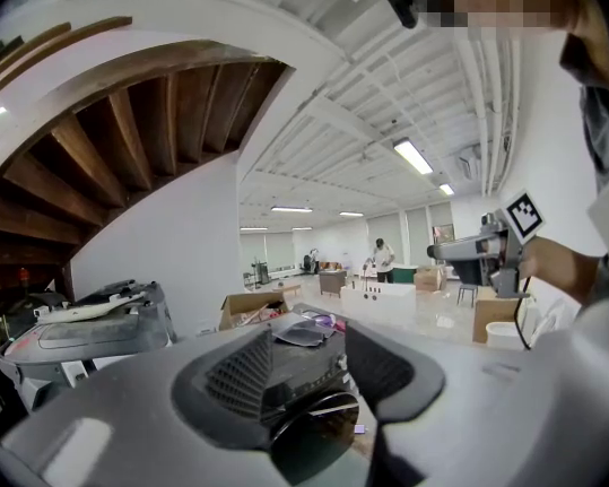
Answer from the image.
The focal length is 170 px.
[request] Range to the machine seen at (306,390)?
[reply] Roughly 0.49 m.
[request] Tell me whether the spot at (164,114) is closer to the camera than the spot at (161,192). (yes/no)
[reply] Yes.
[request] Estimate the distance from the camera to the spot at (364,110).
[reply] Roughly 1.44 m.
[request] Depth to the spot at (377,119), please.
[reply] Roughly 1.56 m.
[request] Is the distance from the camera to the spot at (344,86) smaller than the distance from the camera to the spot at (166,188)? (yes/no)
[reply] Yes.
